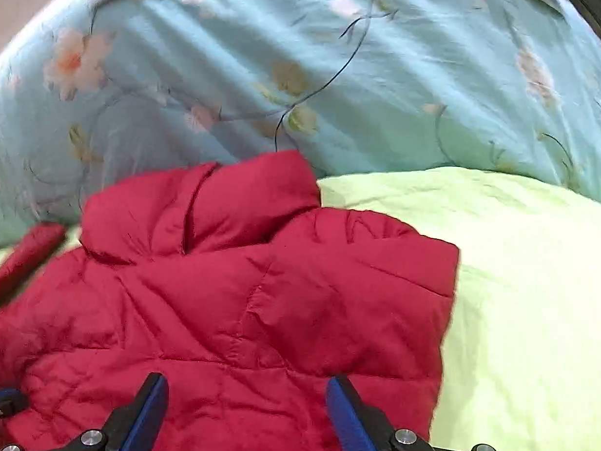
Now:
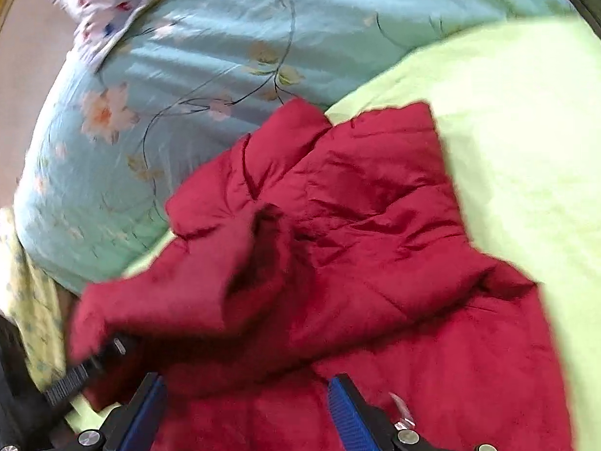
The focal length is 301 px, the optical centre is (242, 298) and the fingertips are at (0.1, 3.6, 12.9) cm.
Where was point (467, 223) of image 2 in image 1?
[433, 426]
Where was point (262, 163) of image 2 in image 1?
[215, 212]
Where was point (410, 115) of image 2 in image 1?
[434, 262]
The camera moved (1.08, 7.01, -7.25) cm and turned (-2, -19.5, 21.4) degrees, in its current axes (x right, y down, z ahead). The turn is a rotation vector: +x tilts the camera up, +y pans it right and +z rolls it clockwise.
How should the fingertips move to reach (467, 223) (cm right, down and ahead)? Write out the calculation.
In image 1: (433, 426)
Lens distortion: significant, but it mostly cancels in the depth
With the camera's turn undone = (433, 426) rotated by (2, 19.5, -21.4) degrees = (673, 330)
Shift in x = 673 - 467 = 206 px
Pixels from centre = 673 - 242 = 431 px
Depth = (focal length * move right - pixels from centre * move ahead) / shift = (301 * 1.08 - 431 * (-7.25)) / 206 = (325.08 - (-3124.75)) / 206 = 3449.83 / 206 = 16.7 cm
Right of the camera ≈ 16.2 cm
Down from the camera ≈ -5.4 cm
Offset = (right, down, depth) - fingertips = (16.2, -5.4, 16.7) - (0.1, 3.6, 12.9) = (16.1, -9.0, 3.8) cm
Between the fingers? no
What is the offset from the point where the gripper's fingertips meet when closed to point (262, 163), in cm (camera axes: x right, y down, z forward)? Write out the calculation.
In image 1: (215, 212)
Lens distortion: too large to triangulate
Depth by eye ≈ 31.6 cm
Right of the camera ≈ 2.3 cm
Down from the camera ≈ -15.3 cm
Offset = (right, down, depth) - fingertips = (2.3, -15.3, 31.6) - (0.1, 3.6, 12.9) = (2.2, -18.9, 18.7) cm
Between the fingers? no
